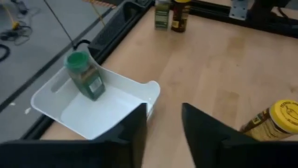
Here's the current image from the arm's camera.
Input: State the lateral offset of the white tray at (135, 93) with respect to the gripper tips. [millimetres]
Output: It's 45 mm left.
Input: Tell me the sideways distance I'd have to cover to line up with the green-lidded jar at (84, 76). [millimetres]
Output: 133 mm left, approximately.
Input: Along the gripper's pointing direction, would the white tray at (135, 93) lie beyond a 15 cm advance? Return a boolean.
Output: true
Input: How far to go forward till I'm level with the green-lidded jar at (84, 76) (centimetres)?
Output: Approx. 16.9 cm.
